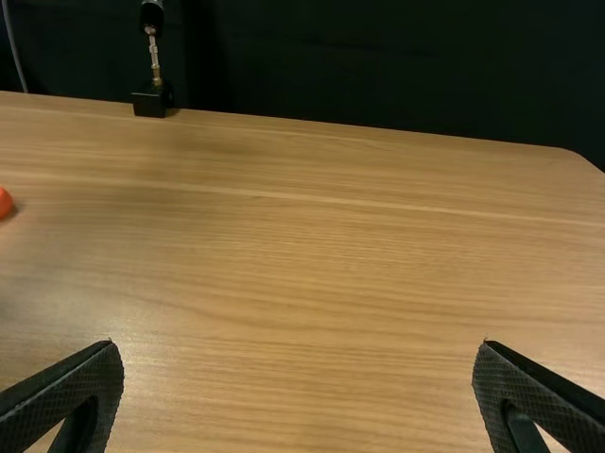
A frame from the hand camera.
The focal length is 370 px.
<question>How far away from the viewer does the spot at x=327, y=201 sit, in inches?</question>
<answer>16.3 inches.</answer>
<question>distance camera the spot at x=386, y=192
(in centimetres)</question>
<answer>44.5 centimetres.</answer>
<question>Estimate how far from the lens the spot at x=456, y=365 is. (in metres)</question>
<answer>0.261 metres.</answer>
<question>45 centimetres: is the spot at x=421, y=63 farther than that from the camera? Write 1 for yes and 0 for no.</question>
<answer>1</answer>
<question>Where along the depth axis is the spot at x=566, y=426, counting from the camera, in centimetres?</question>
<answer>6.3 centimetres.</answer>
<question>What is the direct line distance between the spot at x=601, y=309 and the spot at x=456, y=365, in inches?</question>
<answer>6.6 inches.</answer>
